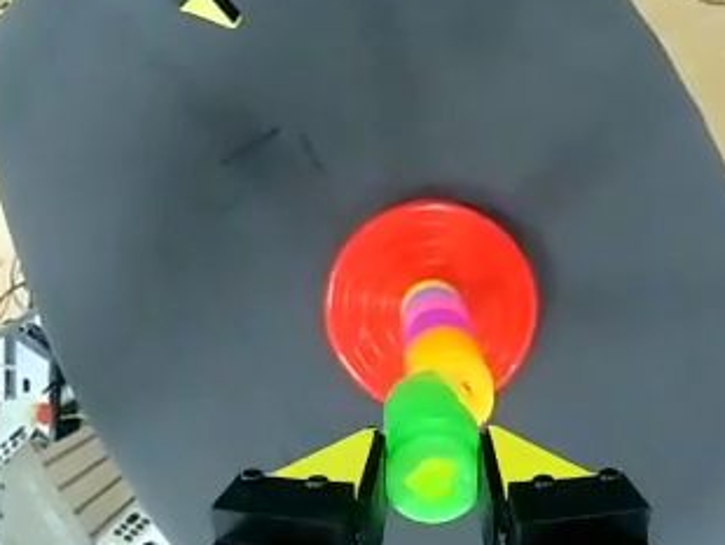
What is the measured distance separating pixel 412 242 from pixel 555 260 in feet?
0.40

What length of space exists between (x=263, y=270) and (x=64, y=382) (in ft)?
2.74

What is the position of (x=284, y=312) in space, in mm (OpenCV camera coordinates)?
(-67, 34, 419)

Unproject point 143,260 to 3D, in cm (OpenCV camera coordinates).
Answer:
(-20.7, -0.9, 43.4)

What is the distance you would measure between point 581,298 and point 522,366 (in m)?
0.08

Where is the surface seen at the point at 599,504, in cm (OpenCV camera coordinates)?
(4.2, 4.4, 7.7)

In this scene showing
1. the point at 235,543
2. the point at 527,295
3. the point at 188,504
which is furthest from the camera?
the point at 188,504

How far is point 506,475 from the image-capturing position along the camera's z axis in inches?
3.66

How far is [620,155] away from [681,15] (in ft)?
3.58

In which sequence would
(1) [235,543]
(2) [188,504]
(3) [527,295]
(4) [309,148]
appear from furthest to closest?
(2) [188,504], (4) [309,148], (3) [527,295], (1) [235,543]

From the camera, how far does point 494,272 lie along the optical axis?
376mm

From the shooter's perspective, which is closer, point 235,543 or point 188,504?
point 235,543

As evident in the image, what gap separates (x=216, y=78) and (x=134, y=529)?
619 mm

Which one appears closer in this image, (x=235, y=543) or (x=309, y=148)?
(x=235, y=543)

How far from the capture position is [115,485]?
666 millimetres

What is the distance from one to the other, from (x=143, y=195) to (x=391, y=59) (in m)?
0.26

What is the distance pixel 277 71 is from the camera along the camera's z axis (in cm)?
40.8

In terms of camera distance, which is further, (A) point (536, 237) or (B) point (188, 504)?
(B) point (188, 504)

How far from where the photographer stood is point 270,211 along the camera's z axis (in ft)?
1.36

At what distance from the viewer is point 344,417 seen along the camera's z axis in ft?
1.37

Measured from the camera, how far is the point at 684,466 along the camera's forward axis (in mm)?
381

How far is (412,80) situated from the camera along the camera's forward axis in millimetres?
393

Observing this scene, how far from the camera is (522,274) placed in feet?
1.23
